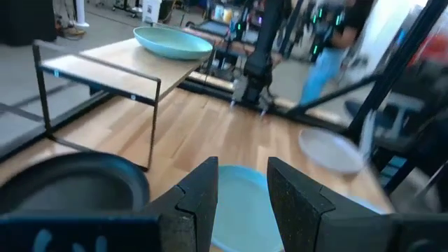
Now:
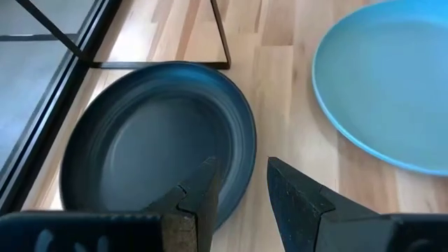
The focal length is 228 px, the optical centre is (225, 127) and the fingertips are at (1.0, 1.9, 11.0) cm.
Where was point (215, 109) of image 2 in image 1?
[127, 191]
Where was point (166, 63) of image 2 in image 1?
[108, 154]
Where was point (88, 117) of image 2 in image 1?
[33, 169]
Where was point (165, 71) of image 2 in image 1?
[105, 158]
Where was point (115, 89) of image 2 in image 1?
[64, 157]
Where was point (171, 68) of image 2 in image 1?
[110, 158]
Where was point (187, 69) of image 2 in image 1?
[121, 162]
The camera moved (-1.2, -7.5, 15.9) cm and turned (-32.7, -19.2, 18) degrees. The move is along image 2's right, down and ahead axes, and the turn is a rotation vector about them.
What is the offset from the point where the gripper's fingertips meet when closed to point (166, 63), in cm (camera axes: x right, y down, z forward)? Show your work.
Match in image 1: (108, 154)
Lens distortion: small, but the point shifts too little to triangulate reliably
Depth by eye ≈ 25.2 cm
Right of the camera = (x - centre x) × depth / focal length = (166 - 225) × 25.2 / 228 = -6.5 cm
Down from the camera = (y - centre y) × depth / focal length = (63 - 127) × 25.2 / 228 = -7.1 cm
From the fingertips = (right, down, depth) - fingertips = (-6.5, -7.1, 25.2) - (1.0, 1.9, 11.0) = (-7.5, -9.0, 14.2) cm
Would closing now pinch that exact spot? no
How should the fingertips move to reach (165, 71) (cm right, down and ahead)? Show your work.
Match in image 1: (105, 158)
Lens distortion: small, but the point shifts too little to triangulate reliably
Depth by eye ≈ 25.4 cm
Right of the camera ≈ -6.7 cm
Down from the camera ≈ -6.4 cm
From the fingertips = (right, down, depth) - fingertips = (-6.7, -6.4, 25.4) - (1.0, 1.9, 11.0) = (-7.7, -8.3, 14.4) cm
Would closing now pinch that exact spot? no
